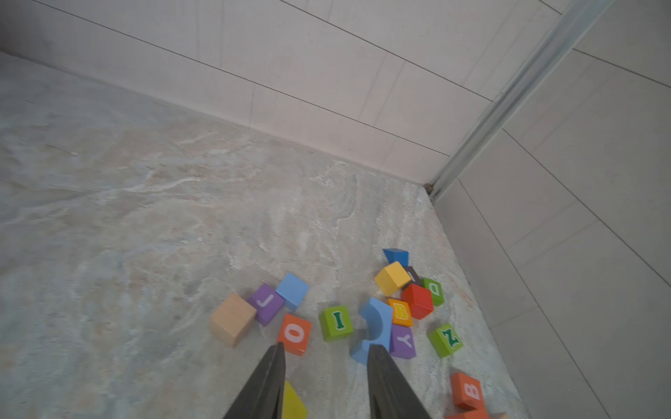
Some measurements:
**Question:** With the origin at the block located at (x=231, y=319) and x increasing to the right in the image, is the plain yellow cube located at (x=392, y=277)'s x coordinate positive or negative?
**Answer:** positive

**Question:** Would a camera move just long enough to touch the block located at (x=231, y=319) be too short to touch the plain yellow cube located at (x=392, y=277)?
**Answer:** yes

**Question:** Suppose the block located at (x=231, y=319) stays put and the plain yellow cube located at (x=392, y=277) is blown away from it. Would the plain yellow cube located at (x=392, y=277) drift to the right in the photo?
**Answer:** yes

**Question:** If the camera may only move in a straight line, which of the block located at (x=231, y=319) or the plain yellow cube located at (x=392, y=277) is the longer trip to bump?
**Answer:** the plain yellow cube

